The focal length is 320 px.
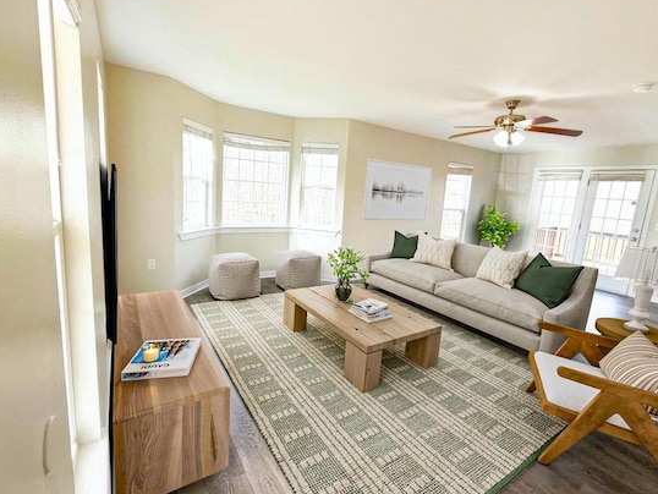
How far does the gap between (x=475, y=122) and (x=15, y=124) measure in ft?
15.7

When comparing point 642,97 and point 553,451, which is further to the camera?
point 642,97

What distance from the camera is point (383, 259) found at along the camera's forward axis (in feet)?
14.6

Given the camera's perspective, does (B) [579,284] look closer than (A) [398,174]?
Yes

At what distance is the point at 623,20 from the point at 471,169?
462cm

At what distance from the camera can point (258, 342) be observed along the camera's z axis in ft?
9.19

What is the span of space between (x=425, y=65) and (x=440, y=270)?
2307 millimetres

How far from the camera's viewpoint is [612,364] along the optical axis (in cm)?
192

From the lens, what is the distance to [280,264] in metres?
4.22

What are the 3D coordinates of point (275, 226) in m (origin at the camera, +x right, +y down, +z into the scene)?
(-0.80, -0.31, 4.80)

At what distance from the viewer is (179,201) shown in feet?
11.8

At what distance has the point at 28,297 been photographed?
47cm

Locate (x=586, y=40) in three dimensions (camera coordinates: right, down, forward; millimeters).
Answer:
(1606, -1288, 1967)

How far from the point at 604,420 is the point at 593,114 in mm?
3354

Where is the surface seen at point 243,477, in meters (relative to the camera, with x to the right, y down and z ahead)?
(-0.41, 1.12, 1.58)

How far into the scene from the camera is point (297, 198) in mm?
4789

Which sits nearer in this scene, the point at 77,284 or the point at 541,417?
the point at 77,284

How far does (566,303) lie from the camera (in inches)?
111

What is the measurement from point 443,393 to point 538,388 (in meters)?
0.61

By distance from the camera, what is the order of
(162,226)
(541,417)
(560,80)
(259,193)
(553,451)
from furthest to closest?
(259,193) > (162,226) > (560,80) > (541,417) > (553,451)

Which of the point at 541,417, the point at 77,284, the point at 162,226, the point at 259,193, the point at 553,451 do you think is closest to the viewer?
the point at 77,284

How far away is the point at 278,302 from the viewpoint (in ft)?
12.4

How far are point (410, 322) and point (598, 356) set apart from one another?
4.20 ft
